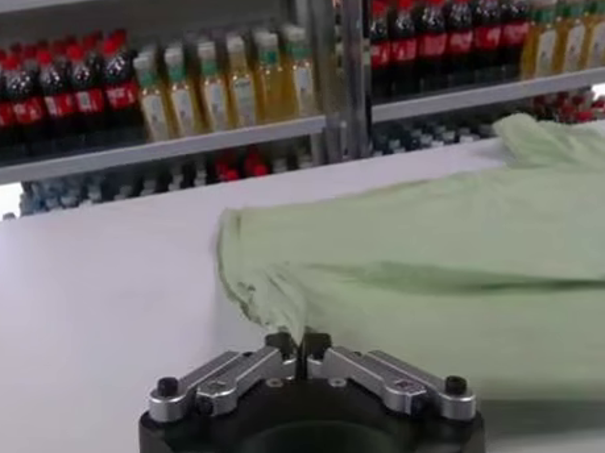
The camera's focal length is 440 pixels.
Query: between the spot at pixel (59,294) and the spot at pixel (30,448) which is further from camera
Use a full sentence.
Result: In this photo, of the spot at pixel (59,294) and the spot at pixel (30,448), the more distant one is the spot at pixel (59,294).
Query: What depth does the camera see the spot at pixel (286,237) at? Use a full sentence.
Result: From the look of it, the spot at pixel (286,237) is 41.6 cm from the camera.
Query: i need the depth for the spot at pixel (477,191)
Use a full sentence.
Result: From where the picture was taken, the spot at pixel (477,191) is about 46.0 cm away.
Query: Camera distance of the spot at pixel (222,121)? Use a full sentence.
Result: The depth at the spot at pixel (222,121) is 104.6 cm.
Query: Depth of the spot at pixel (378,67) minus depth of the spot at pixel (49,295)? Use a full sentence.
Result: The depth gap between the spot at pixel (49,295) and the farther spot at pixel (378,67) is 69.6 cm.
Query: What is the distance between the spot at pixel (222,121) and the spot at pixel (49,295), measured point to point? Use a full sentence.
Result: The distance of the spot at pixel (222,121) from the spot at pixel (49,295) is about 74.4 cm.
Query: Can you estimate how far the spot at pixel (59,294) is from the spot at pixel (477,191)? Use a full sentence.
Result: The direct distance between the spot at pixel (477,191) and the spot at pixel (59,294) works out to 42.0 cm.
